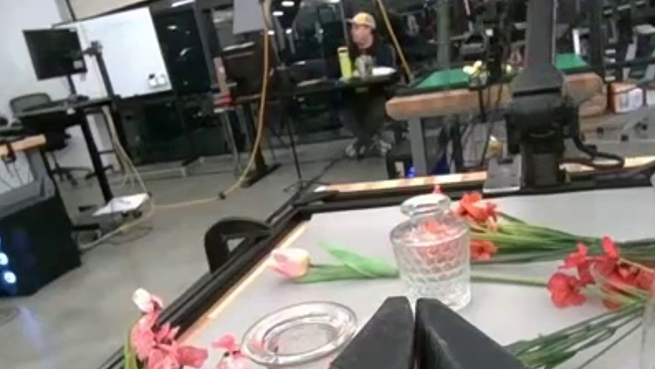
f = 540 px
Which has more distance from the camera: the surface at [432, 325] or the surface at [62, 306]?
the surface at [62, 306]
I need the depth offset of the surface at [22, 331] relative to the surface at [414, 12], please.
-1.53 m
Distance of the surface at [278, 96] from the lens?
4.52 m
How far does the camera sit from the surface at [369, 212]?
0.80 m
